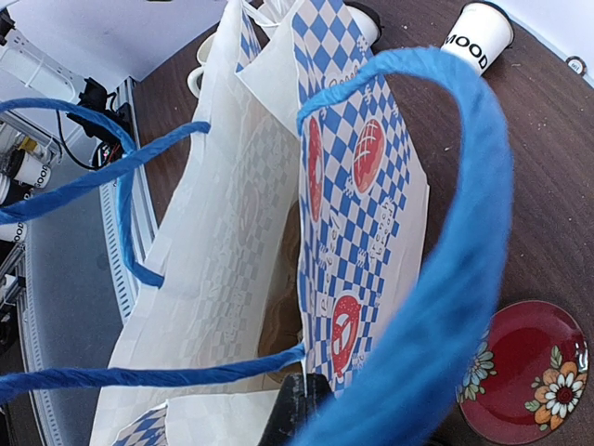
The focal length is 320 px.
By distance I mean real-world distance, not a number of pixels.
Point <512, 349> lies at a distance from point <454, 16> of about 0.520 metres.
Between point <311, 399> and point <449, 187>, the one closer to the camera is point <311, 399>.
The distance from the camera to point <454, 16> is 0.424 metres.
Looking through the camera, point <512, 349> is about 0.261 metres away.
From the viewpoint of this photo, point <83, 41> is 0.544 metres away.
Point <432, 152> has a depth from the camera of 0.366 metres.
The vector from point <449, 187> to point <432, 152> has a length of 0.051 metres.
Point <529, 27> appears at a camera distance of 0.379 metres.
